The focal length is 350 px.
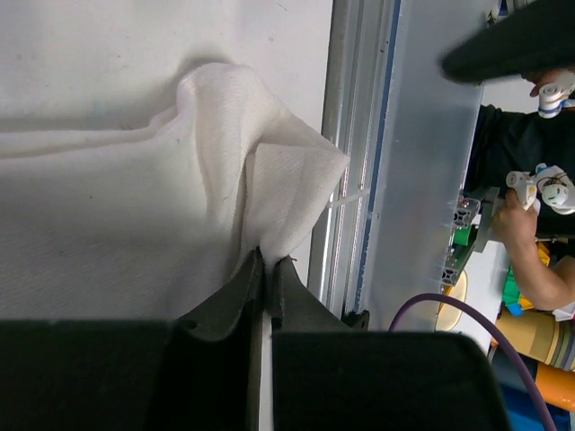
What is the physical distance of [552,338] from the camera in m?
1.87

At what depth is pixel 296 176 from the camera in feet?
0.45

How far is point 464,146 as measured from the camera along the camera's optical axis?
0.58 meters

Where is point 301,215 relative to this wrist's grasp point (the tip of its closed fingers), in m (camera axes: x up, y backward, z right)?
(0.018, 0.012, 0.012)

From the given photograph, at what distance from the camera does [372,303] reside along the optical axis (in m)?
0.34

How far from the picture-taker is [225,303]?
0.295 ft

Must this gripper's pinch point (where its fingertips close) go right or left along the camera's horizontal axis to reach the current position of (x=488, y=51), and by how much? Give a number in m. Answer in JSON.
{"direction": "right", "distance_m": 0.049}

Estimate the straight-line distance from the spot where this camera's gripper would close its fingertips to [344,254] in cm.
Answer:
12.1

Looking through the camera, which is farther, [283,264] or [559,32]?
[283,264]

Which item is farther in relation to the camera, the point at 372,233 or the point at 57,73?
the point at 372,233

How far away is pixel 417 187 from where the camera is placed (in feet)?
1.27

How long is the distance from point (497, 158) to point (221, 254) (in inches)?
39.88

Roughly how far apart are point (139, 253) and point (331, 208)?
135mm

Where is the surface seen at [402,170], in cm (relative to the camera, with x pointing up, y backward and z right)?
(4.5, -32.8, 10.8)

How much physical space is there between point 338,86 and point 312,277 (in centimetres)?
11.9

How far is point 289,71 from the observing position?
164 mm

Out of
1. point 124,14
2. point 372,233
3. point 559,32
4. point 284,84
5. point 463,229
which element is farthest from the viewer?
point 463,229

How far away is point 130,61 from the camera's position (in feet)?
0.33

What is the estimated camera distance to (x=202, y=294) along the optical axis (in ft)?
0.48

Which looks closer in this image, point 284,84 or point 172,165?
point 172,165

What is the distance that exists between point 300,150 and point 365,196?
14.0 centimetres

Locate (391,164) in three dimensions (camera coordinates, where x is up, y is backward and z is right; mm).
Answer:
(45, -298, 89)

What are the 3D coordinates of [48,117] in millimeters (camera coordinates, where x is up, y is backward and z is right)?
(25, -88, -60)

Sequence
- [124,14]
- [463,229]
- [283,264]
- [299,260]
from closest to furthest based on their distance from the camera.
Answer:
1. [124,14]
2. [283,264]
3. [299,260]
4. [463,229]

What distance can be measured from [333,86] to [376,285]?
0.21 m

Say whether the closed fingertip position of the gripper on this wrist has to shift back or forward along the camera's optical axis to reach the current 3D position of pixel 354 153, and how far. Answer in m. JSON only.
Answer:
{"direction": "forward", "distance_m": 0.087}

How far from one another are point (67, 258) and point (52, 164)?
0.089 ft
